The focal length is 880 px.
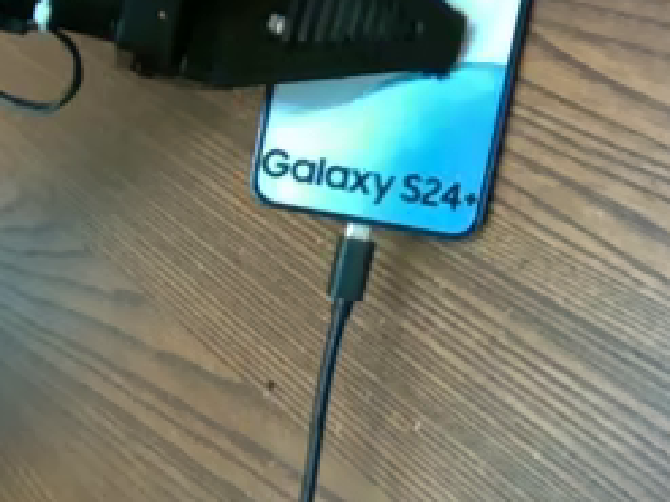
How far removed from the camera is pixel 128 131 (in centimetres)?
40.4

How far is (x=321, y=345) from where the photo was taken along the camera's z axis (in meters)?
0.330

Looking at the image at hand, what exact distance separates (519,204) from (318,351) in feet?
0.302

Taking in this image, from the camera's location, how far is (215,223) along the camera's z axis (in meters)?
0.368

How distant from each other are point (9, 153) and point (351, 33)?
26.4 centimetres

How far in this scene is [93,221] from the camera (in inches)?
16.36

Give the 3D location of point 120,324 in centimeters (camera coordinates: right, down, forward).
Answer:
(-10.0, 3.4, 39.8)

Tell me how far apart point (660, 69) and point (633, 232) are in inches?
1.86

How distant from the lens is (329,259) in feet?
1.089

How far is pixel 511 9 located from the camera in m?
0.289

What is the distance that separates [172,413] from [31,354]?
0.107 metres

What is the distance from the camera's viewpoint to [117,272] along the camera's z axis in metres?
0.402

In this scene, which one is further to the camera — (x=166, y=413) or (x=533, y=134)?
(x=166, y=413)

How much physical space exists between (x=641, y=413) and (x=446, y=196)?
89 mm

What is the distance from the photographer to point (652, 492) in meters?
0.260

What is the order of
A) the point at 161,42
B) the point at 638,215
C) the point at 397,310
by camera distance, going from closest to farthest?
the point at 161,42 → the point at 638,215 → the point at 397,310

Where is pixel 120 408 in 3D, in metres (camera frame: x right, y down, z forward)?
(-0.099, 0.072, 0.393)

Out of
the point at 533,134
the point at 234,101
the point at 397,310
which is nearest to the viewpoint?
the point at 533,134

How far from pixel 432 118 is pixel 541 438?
10.8 centimetres

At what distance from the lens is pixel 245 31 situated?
9.83 inches

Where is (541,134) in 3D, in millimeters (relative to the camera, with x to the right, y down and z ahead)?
(63, -36, 289)

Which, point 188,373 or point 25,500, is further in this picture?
point 25,500

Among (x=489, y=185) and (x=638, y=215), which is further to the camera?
(x=489, y=185)
